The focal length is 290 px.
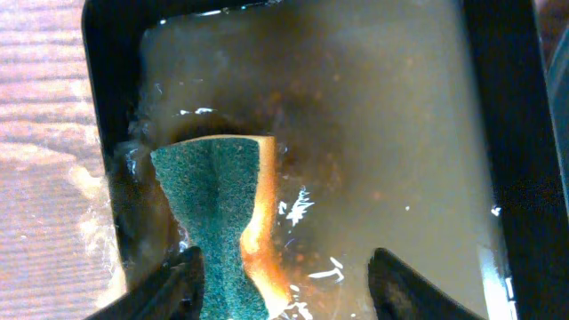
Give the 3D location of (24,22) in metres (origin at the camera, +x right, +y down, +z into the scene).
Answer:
(-0.145, -0.076, 0.158)

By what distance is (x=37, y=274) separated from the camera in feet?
0.516

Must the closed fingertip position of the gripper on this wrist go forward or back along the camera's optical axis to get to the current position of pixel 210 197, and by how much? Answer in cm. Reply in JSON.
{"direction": "forward", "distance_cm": 2.9}

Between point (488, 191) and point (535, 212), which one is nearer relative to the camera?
point (535, 212)

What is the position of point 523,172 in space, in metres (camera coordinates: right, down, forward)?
(0.111, 0.006, 0.134)

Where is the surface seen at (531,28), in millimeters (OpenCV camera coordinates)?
(103, -56, 121)

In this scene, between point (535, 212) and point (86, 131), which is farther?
point (86, 131)

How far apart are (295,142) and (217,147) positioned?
4.5 centimetres

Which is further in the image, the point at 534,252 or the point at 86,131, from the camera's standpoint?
the point at 86,131

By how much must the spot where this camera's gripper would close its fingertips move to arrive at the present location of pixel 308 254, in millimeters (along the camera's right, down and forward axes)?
(12, 16, 59)

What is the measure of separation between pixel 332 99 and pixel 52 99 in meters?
0.154

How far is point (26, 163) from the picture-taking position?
15.7 centimetres

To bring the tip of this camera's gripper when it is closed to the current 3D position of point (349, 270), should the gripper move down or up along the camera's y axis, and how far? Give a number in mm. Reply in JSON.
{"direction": "down", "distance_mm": 25}

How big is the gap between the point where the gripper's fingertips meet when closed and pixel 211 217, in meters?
0.044

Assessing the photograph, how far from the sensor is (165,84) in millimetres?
152

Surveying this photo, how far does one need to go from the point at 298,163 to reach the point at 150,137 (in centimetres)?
7.7

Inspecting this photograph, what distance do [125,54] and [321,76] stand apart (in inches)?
3.83

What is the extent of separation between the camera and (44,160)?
0.157 metres

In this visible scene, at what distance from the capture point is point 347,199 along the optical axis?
15.4cm

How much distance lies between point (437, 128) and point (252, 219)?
0.108 meters

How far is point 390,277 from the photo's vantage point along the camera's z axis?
0.073 meters

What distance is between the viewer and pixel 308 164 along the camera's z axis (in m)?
0.154

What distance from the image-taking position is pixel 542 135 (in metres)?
0.123

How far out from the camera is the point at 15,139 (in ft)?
0.516

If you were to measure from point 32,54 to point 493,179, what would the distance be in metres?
0.259
